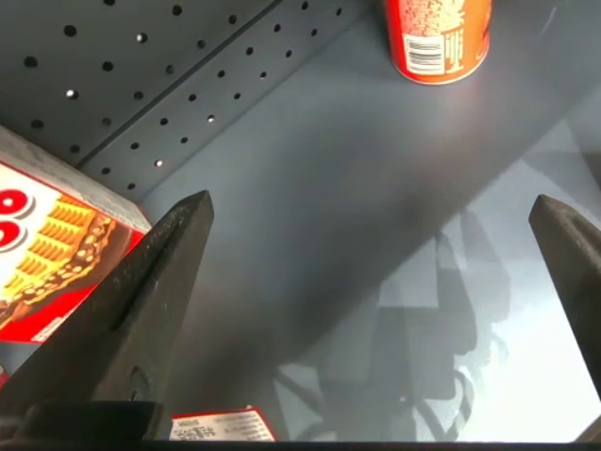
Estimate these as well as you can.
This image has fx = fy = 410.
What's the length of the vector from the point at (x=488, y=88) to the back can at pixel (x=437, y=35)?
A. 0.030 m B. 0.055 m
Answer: B
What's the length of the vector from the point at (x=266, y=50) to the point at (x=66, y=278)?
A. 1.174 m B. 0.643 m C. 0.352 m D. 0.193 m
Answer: D
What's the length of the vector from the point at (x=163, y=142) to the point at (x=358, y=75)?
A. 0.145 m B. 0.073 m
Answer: A
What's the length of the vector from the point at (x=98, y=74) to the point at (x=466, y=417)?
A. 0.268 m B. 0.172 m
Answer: A
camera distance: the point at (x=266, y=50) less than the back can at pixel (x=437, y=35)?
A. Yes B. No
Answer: B
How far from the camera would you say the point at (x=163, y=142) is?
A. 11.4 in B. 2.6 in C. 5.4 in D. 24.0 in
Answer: A
